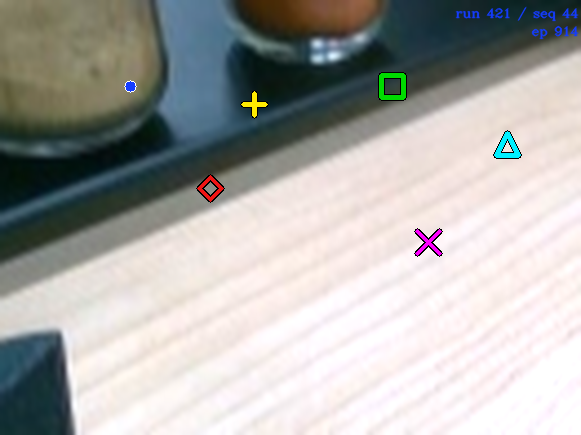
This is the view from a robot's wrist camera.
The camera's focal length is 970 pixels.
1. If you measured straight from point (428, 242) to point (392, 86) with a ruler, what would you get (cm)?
7.6
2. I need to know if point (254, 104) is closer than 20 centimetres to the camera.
no
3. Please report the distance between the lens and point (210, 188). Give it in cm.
29.9
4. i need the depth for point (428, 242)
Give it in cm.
27.7
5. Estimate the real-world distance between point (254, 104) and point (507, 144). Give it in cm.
8.5
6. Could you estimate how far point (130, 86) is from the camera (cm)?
28.8
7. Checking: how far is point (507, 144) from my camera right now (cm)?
32.4
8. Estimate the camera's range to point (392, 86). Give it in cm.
33.3
